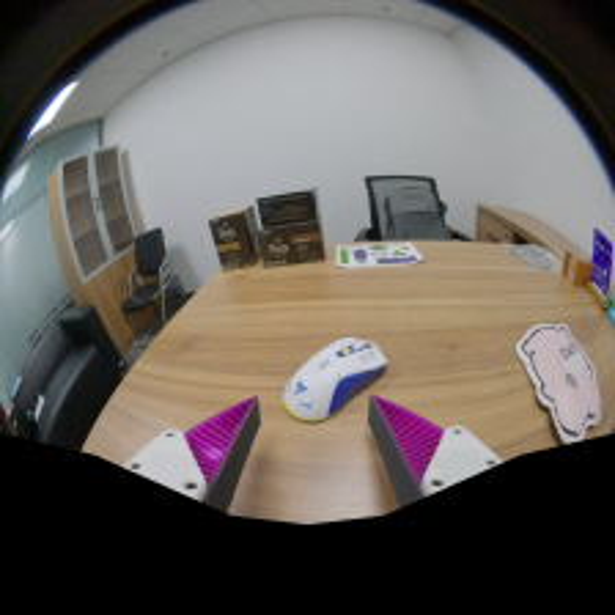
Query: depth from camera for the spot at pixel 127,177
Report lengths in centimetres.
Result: 178 centimetres
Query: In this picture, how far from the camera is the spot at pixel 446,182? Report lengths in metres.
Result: 1.39 metres
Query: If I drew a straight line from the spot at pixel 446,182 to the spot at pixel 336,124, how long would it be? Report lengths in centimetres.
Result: 91 centimetres
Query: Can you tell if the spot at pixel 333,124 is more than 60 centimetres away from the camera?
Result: yes
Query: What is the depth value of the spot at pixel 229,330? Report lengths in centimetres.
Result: 49 centimetres
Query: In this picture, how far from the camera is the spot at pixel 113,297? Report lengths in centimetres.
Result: 188 centimetres
